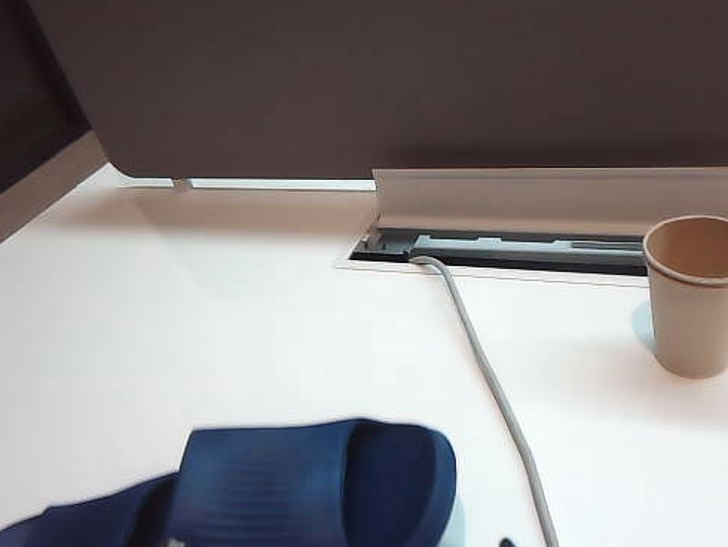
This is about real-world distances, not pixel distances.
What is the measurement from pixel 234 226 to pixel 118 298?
16.1 cm

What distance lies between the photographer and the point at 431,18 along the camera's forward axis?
63.8 centimetres

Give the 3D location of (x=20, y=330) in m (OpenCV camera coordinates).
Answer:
(-0.365, 0.061, 0.745)

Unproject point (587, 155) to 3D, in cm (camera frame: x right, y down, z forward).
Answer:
(22.2, -11.7, 66.3)

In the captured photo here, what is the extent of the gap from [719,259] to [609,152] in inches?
8.40

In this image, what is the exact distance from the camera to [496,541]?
0.412m

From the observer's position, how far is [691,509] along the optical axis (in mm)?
398

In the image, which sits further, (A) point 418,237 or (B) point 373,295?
(A) point 418,237

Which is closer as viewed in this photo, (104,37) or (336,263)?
(336,263)

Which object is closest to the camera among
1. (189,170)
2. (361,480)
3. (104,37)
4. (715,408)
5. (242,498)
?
(242,498)

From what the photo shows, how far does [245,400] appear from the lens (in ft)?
1.881

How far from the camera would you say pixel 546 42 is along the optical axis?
0.608 metres

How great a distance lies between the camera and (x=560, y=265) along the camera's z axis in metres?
0.629

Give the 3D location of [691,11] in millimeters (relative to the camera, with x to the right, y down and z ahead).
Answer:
(266, -213, 543)

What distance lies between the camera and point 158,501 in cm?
41.7

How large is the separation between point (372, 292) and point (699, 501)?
1.146 feet

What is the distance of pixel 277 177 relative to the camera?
857 millimetres

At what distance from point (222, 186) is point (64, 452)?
461 millimetres

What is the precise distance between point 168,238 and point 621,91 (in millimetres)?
546

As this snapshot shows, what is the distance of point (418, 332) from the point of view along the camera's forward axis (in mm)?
595

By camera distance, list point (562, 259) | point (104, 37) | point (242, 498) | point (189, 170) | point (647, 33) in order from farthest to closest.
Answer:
point (189, 170) > point (104, 37) > point (562, 259) > point (647, 33) > point (242, 498)

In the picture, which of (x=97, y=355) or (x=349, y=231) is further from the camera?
(x=349, y=231)

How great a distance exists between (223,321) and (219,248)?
0.151m
